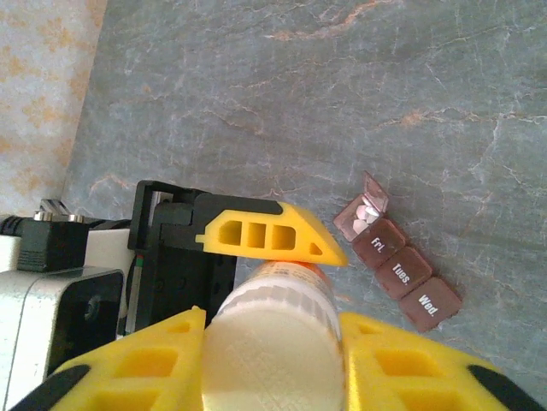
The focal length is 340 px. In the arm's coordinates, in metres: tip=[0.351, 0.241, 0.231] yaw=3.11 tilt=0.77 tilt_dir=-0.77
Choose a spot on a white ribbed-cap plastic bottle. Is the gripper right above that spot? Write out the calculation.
White ribbed-cap plastic bottle: pixel (272, 355)
Where the gripper would land: (278, 328)
Offset right in the picture ~ 0.007 m
Offset up in the picture ~ -0.001 m
Picture right, in the arm's axes = (cos(yaw), sin(yaw)) = (cos(3.11), sin(3.11)) = (-1.000, 0.032)
Picture up, in the arm's axes = (-sin(yaw), cos(yaw)) = (-0.032, -1.000)
Move = offset right * picture right + offset up * picture up = 0.007 * (-1.000, 0.032) + (-0.001) * (-0.032, -1.000) = (-0.007, 0.001) m
Goal = tip + move = (0.351, 0.241) + (-0.007, 0.001) = (0.344, 0.242) m
Length of the move = sqrt((-0.007)**2 + 0.001**2) = 0.007 m
Lined up (within 0.02 m)? 0.007 < 0.02, so yes
